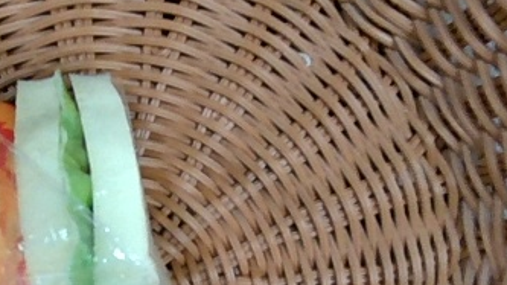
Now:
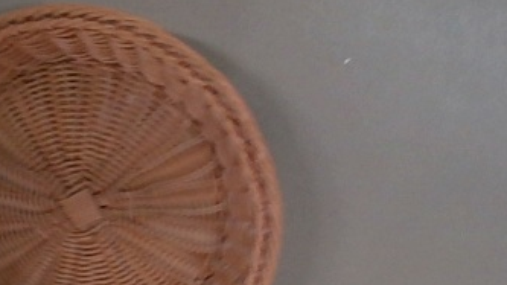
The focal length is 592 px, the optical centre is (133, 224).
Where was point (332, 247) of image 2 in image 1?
out of view
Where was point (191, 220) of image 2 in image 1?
out of view
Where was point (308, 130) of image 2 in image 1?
out of view
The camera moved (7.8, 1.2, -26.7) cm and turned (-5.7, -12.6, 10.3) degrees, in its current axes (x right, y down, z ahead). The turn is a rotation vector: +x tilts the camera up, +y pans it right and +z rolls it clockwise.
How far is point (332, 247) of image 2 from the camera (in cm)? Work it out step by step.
Match in image 1: out of view, so can't triangulate
Depth by eye ~ 43.7 cm
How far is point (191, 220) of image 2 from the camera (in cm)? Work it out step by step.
Match in image 1: out of view, so can't triangulate
Depth by eye ~ 43.7 cm
